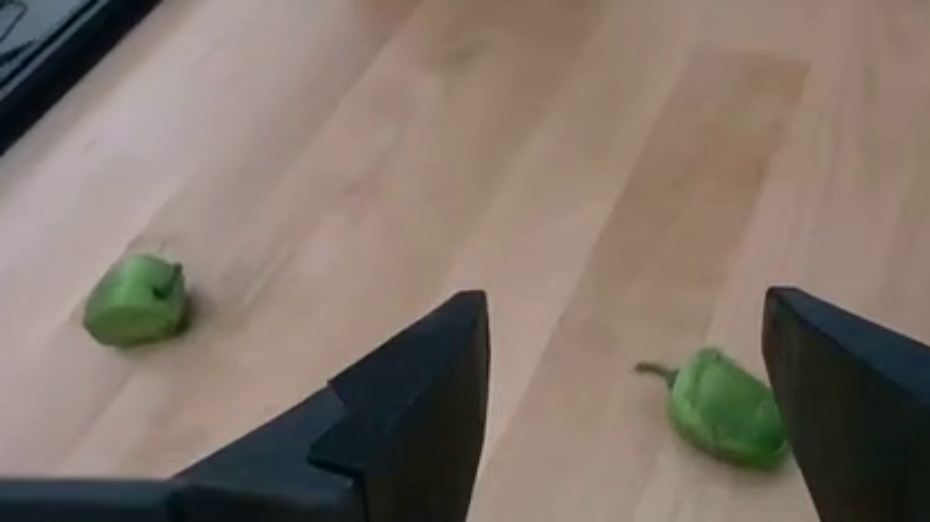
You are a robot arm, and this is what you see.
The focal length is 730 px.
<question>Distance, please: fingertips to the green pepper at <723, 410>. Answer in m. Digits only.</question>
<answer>0.103</answer>
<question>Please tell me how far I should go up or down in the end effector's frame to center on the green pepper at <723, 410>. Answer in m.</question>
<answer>0.065 down</answer>
